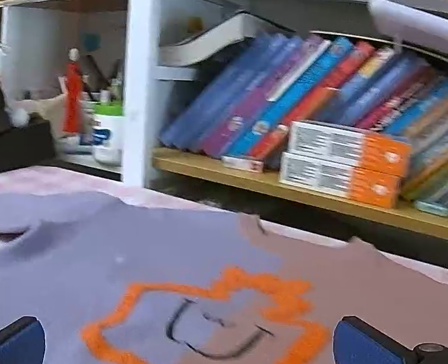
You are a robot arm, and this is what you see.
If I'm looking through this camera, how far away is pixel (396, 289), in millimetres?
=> I'd estimate 374 millimetres.
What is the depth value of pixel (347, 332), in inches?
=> It's roughly 4.6 inches from the lens.
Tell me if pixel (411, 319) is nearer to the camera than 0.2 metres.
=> no
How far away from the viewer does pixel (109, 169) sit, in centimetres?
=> 74.9 centimetres or so.
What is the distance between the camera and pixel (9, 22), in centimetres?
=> Around 81.7 centimetres.
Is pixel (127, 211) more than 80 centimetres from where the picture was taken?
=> no
